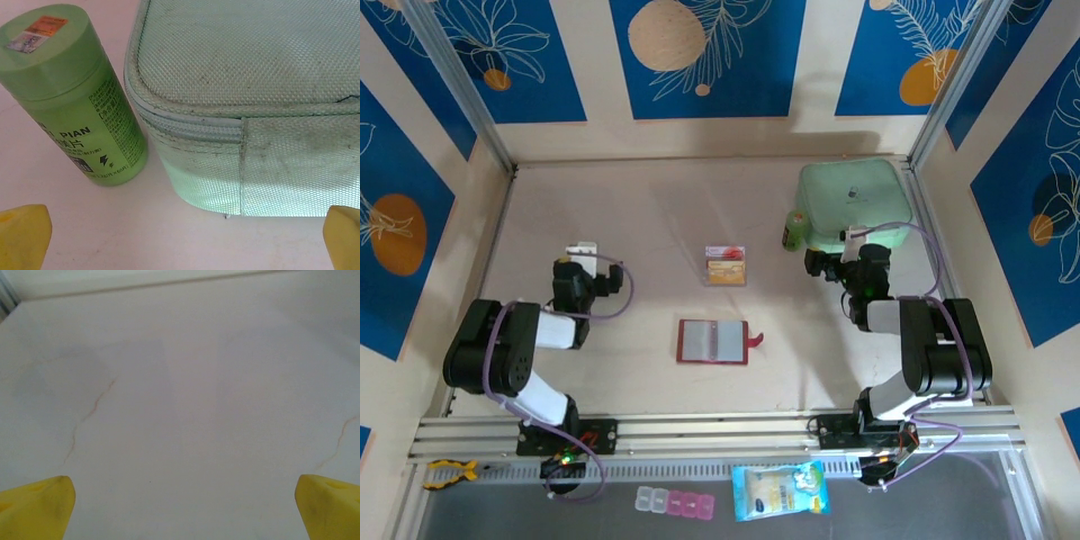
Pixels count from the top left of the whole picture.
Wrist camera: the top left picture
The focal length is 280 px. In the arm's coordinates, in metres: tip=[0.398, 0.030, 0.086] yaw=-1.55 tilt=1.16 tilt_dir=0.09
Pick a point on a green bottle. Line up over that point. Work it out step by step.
Green bottle: pixel (65, 93)
Where the gripper would land: (207, 268)
Gap right in the picture ≈ -0.052 m
Gap up in the picture ≈ 0.054 m
Picture right, in the arm's axes = (cos(yaw), sin(yaw)) = (cos(-1.55), sin(-1.55)) = (0.021, -1.000)
Picture up, in the arm's axes = (-sin(yaw), cos(yaw)) = (1.000, 0.021)
Move = gap right · picture right + gap up · picture up = -0.052 · (0.021, -1.000) + 0.054 · (1.000, 0.021) = (0.053, 0.053) m
New position = tip + move = (0.398, 0.030) + (0.053, 0.053) = (0.451, 0.083) m
Distance to move = √(0.053² + 0.053²) = 0.075 m
Already lined up (within 0.02 m)? 0.075 ≥ 0.02, so no
